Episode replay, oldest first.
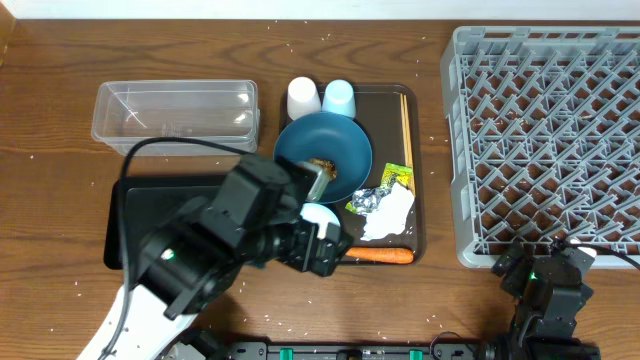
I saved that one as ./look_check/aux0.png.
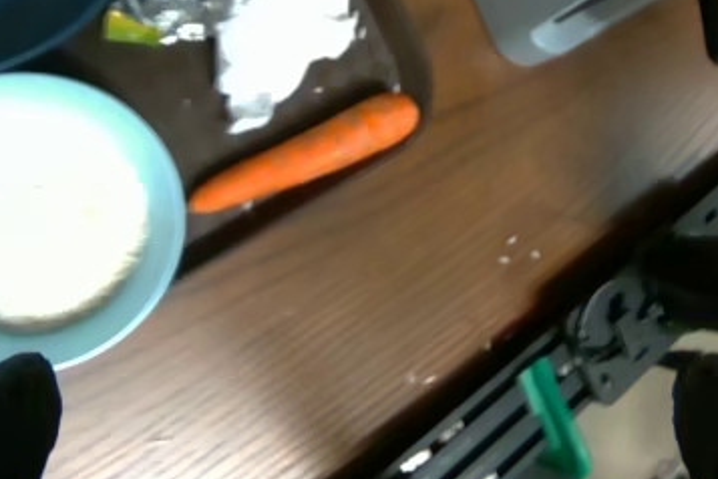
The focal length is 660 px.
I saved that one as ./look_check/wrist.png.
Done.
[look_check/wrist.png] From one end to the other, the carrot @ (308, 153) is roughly 131 mm.
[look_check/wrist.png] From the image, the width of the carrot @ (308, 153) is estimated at 25 mm.
